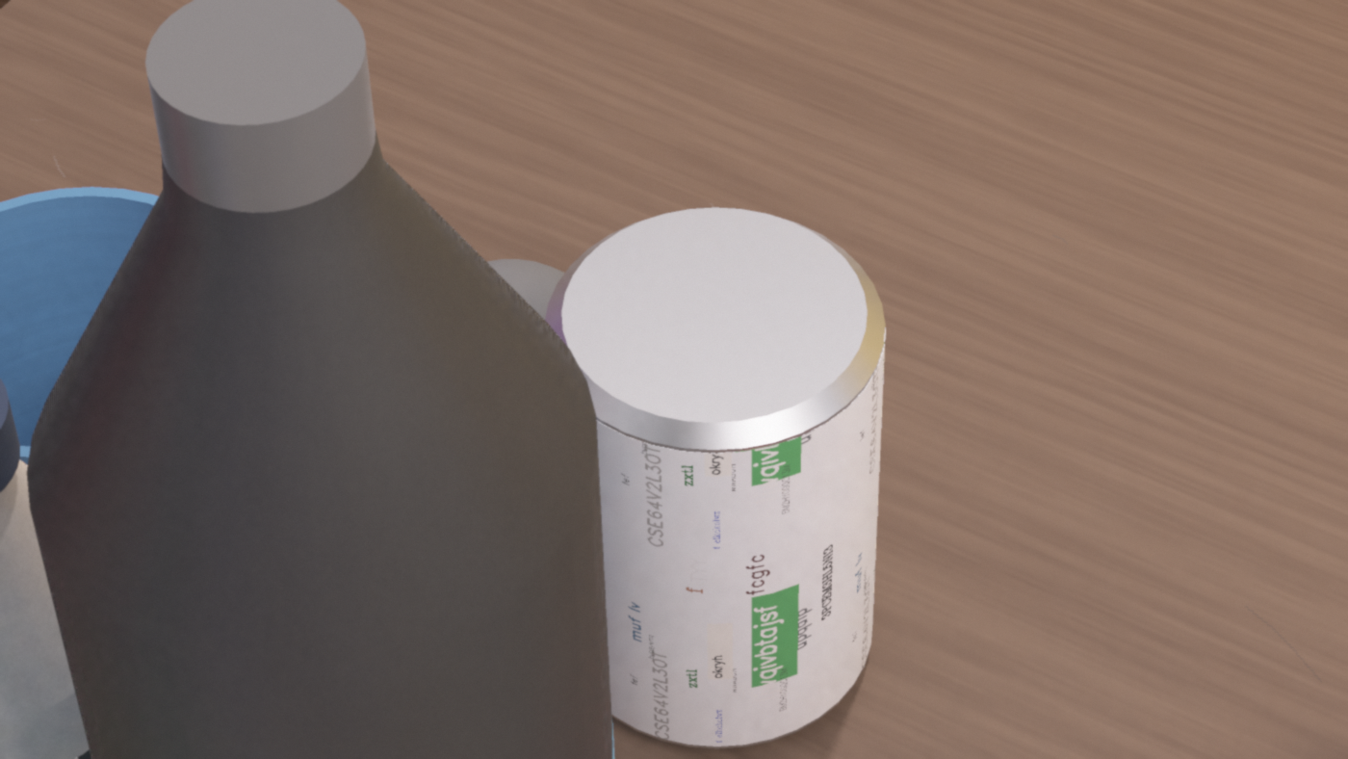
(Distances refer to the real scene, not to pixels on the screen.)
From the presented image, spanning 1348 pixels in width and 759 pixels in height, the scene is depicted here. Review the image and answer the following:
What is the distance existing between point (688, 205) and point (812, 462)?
0.21 meters

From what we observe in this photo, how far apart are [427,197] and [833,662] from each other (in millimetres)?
212

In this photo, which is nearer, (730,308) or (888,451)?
(730,308)

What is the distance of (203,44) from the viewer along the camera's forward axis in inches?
16.92

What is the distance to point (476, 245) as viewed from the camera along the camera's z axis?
85.4 centimetres

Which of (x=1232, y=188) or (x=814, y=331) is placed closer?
(x=814, y=331)

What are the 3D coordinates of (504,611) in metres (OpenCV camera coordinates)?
(-0.025, 0.034, 0.465)

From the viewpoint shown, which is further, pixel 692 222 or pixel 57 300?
pixel 57 300

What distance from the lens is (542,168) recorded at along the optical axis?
0.88 metres

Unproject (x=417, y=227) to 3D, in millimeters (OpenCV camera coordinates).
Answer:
(-37, -22, 451)

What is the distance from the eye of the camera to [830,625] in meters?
0.71

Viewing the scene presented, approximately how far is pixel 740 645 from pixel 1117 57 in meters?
0.28

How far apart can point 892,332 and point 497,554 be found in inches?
14.88

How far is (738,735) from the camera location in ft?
2.38

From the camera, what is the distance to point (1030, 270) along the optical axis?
84.3 cm

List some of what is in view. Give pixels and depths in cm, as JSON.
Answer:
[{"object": "can", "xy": [731, 468], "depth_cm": 65.9}]

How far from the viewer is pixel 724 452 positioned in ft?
2.15

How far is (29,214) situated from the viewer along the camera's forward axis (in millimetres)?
722
